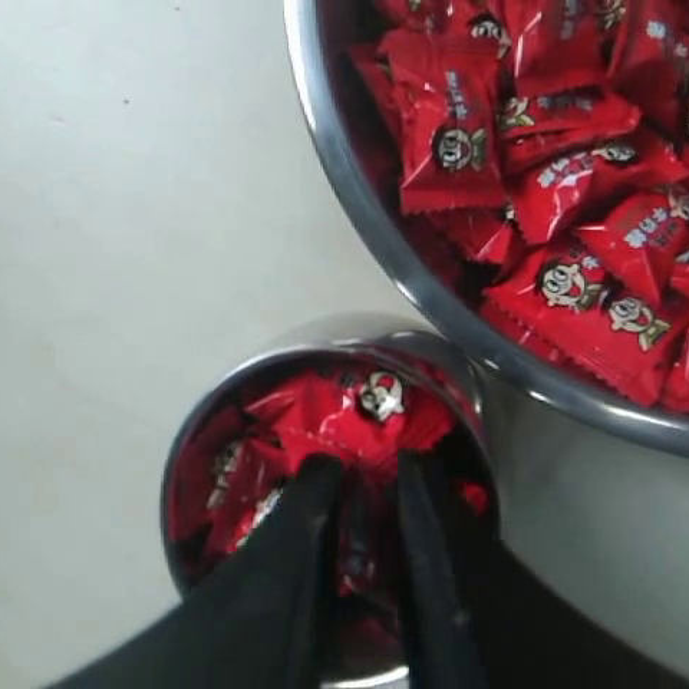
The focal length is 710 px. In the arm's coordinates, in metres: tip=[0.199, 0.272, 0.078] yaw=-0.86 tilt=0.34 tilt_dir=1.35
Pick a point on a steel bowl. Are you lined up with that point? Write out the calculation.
Steel bowl: pixel (343, 125)
Where the gripper would land: (381, 480)
Offset right in the picture ≈ -0.019 m
Offset up in the picture ≈ 0.073 m
Picture right, in the arm's axes = (cos(yaw), sin(yaw)) = (cos(-0.86), sin(-0.86)) = (0.652, -0.758)
Picture up, in the arm's axes = (-sin(yaw), cos(yaw)) = (0.758, 0.652)
Move = offset right × picture right + offset up × picture up = -0.019 × (0.652, -0.758) + 0.073 × (0.758, 0.652) = (0.043, 0.062) m
New position = tip + move = (0.199, 0.272) + (0.043, 0.062) = (0.242, 0.334) m
Distance to move = √(0.043² + 0.062²) = 0.075 m
Lined up (within 0.02 m)? 0.075 ≥ 0.02, so no
